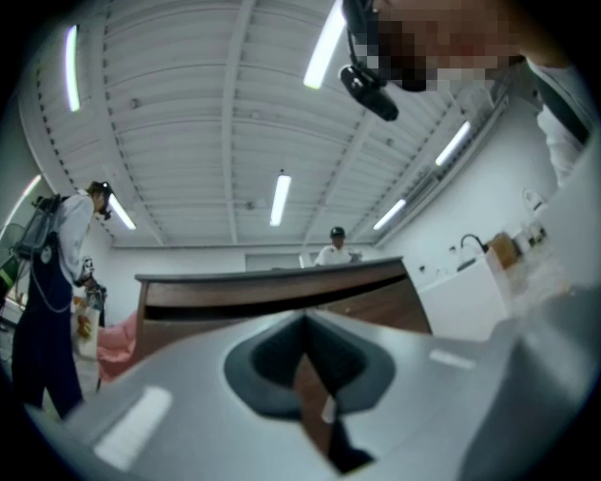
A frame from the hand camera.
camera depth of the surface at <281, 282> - 0.30m
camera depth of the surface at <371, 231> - 4.56m
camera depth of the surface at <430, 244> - 3.34m
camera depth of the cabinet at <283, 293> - 0.29m
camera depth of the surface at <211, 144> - 1.61m
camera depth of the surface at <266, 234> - 3.72m
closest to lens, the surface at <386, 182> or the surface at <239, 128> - the surface at <239, 128>
